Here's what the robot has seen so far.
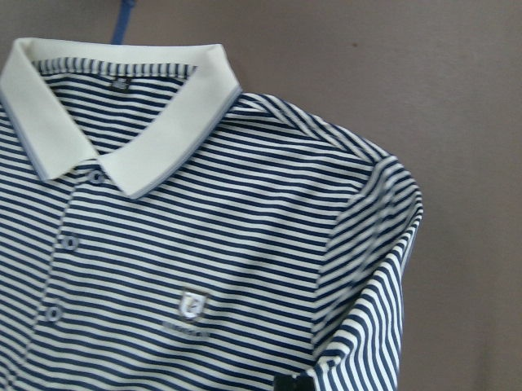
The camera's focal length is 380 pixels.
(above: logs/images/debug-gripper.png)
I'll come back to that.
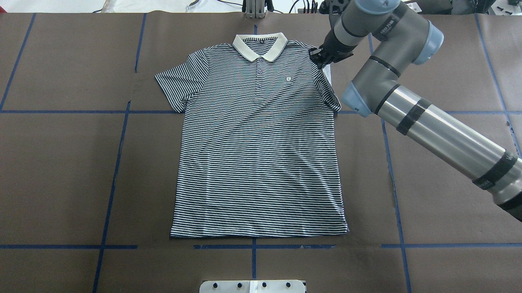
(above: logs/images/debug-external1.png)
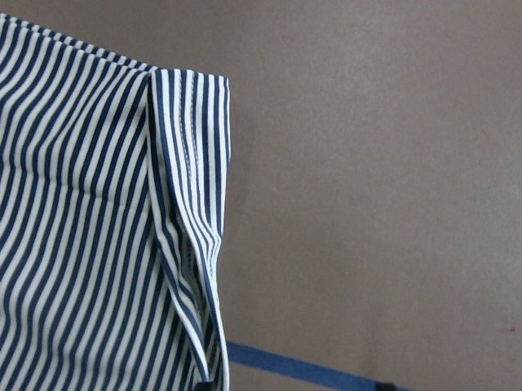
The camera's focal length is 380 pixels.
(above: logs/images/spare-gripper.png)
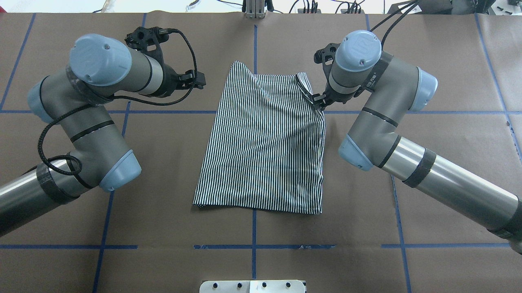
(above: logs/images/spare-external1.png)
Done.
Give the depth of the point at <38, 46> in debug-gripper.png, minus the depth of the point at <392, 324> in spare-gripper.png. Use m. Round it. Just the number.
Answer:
0.08
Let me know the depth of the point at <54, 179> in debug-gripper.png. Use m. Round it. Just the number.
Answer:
0.28
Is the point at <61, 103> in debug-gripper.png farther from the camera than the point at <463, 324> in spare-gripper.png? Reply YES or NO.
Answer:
YES
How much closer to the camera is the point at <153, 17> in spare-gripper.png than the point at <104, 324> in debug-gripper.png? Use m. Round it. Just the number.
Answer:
0.04
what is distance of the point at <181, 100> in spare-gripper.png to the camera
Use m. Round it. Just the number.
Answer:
0.19
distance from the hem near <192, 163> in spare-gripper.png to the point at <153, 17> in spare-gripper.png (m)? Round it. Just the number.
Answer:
0.09
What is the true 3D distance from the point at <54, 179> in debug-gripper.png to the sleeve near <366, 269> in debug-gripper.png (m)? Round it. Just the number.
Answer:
0.23
